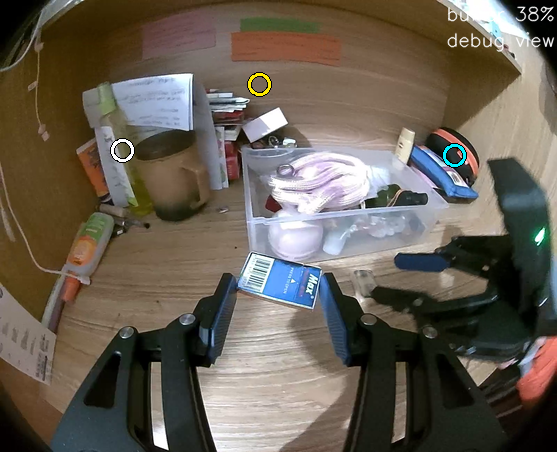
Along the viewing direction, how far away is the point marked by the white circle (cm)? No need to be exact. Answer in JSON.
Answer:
{"answer_cm": 22}
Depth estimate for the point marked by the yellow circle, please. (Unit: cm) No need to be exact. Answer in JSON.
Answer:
{"answer_cm": 34}
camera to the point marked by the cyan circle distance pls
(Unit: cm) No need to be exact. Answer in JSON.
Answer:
{"answer_cm": 32}
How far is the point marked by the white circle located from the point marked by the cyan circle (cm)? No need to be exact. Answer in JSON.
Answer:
{"answer_cm": 60}
